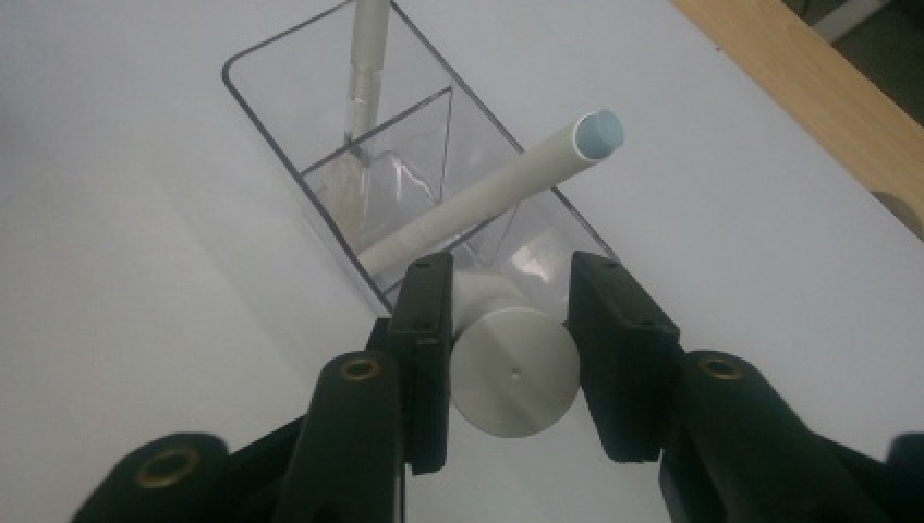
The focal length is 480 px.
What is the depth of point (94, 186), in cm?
23.4
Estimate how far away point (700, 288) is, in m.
0.251
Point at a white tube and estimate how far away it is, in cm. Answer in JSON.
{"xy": [585, 142], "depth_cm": 12.0}
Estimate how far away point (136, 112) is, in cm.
24.9
